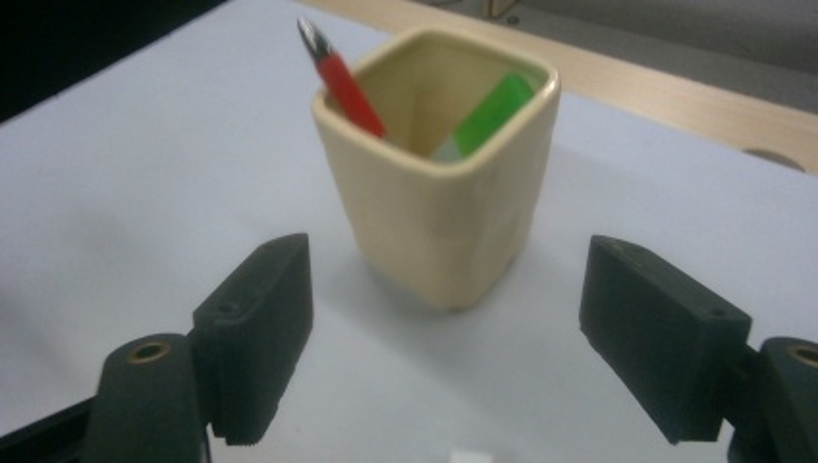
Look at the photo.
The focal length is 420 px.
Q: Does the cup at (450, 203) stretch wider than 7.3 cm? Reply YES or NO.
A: YES.
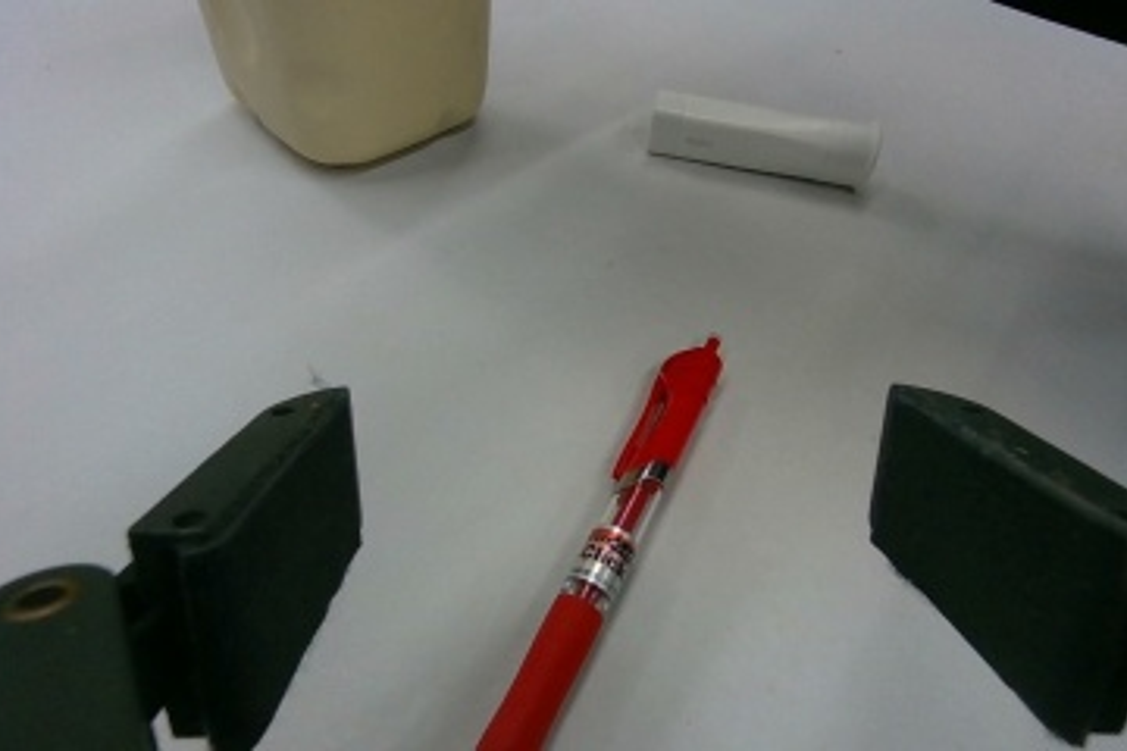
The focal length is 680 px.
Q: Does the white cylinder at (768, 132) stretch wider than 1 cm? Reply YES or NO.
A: YES.
